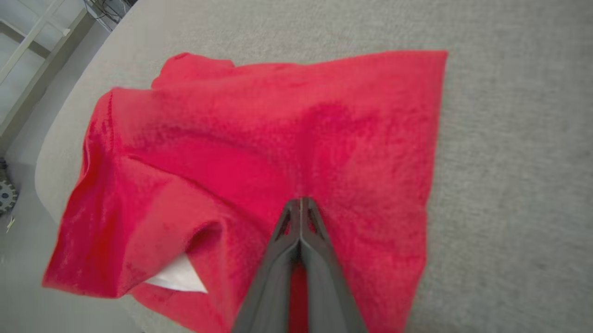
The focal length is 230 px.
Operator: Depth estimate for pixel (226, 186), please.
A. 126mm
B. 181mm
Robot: A
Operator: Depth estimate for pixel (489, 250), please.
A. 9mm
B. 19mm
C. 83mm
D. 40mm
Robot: C
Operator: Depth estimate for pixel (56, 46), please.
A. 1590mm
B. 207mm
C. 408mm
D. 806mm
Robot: A
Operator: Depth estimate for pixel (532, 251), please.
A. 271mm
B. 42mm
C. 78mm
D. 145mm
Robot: C
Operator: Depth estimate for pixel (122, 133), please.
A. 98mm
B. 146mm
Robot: B
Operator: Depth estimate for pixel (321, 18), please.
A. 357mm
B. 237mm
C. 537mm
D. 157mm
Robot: D
